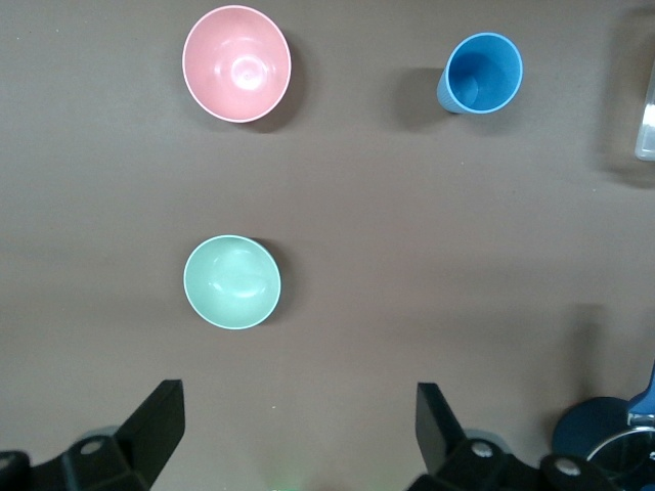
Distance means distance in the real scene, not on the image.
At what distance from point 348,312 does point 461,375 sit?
20.5 centimetres

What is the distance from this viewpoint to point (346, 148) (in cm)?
55.4

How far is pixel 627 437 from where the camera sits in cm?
53.8

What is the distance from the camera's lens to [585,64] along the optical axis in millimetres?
519

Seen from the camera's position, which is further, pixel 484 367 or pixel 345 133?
pixel 484 367

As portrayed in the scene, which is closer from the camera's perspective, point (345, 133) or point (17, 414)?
point (345, 133)

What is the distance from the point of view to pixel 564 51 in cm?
51.7

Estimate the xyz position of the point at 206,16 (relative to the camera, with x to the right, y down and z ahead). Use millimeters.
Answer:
(-151, -281, 478)

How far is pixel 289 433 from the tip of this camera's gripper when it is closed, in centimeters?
55.1

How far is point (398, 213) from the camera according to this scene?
569mm

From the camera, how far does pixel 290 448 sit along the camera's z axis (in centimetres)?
65.9

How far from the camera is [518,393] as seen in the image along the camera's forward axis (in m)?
0.621

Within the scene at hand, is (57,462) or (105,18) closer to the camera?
(57,462)

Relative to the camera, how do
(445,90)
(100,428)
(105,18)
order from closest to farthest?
(445,90), (105,18), (100,428)

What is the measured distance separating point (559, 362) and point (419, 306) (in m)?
0.238

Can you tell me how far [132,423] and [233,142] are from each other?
19.30 inches

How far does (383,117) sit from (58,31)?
0.459 meters

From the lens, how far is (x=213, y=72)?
0.520m

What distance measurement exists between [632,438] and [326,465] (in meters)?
0.451

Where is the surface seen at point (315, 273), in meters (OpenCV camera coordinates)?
(-0.022, 0.040, 0.594)

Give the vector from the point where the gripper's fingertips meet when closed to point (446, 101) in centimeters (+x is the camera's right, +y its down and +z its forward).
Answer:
(15.5, -24.0, 32.5)

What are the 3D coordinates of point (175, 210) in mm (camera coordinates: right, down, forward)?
(-228, -55, 582)

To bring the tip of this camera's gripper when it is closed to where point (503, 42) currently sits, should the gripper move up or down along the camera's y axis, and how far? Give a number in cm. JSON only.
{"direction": "up", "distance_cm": 28.2}

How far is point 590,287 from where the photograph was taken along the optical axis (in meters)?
0.581

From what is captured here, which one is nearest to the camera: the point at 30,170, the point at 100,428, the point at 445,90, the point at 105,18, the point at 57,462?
the point at 57,462

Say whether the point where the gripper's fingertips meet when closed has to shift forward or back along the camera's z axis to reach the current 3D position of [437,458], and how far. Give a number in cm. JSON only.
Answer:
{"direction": "back", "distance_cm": 4.6}

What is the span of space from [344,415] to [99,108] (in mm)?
592
